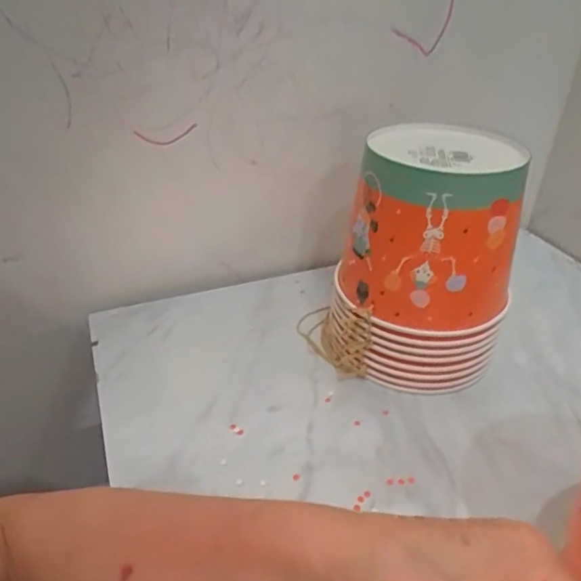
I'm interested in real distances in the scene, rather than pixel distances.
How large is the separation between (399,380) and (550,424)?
0.132 metres

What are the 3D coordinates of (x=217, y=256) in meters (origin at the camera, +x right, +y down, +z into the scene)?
(-0.084, -0.040, 0.596)

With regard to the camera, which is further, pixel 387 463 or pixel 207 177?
pixel 207 177

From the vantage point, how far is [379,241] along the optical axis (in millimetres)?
417

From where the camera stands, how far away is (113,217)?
0.559 m

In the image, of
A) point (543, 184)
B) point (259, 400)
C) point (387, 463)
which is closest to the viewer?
point (387, 463)

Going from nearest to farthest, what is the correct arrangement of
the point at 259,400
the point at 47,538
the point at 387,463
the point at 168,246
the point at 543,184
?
1. the point at 47,538
2. the point at 387,463
3. the point at 259,400
4. the point at 168,246
5. the point at 543,184

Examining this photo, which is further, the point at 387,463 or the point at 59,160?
the point at 59,160

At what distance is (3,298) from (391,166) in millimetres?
410

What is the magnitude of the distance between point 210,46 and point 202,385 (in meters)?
0.304

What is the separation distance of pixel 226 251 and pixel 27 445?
1.129 ft

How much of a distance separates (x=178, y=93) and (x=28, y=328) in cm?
29.9

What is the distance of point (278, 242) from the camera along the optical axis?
24.25 inches

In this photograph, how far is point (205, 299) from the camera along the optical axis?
0.582m

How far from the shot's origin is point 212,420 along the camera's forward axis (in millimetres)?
440

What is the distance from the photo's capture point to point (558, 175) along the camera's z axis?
68.0 cm

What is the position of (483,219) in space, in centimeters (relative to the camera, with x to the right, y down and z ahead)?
(14.5, -5.3, 38.6)

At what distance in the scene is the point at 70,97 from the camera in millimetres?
469

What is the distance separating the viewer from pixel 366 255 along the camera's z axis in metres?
0.430

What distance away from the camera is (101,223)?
1.852 feet

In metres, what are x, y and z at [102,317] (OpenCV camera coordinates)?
(-0.200, 0.029, 0.546)

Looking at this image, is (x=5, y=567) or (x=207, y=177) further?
(x=207, y=177)

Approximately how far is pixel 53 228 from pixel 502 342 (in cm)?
49.7
